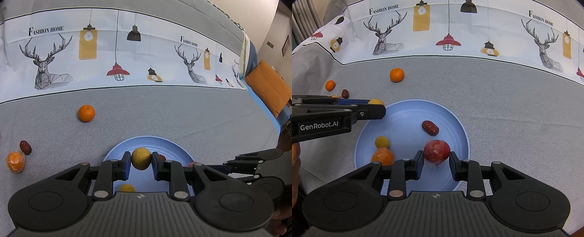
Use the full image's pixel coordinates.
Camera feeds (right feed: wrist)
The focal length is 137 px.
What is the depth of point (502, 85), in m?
0.304
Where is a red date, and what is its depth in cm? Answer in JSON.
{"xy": [430, 128], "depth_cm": 23.8}
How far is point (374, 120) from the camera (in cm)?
25.0
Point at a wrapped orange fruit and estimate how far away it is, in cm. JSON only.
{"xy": [382, 157], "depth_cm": 20.1}
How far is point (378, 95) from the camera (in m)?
0.317
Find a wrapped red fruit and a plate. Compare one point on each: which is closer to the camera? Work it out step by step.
Wrapped red fruit: at (437, 152), depth ≈ 13.9 cm
Plate: at (405, 111), depth ≈ 26.8 cm
Comparison: 13.9 < 26.8
Closer: wrapped red fruit
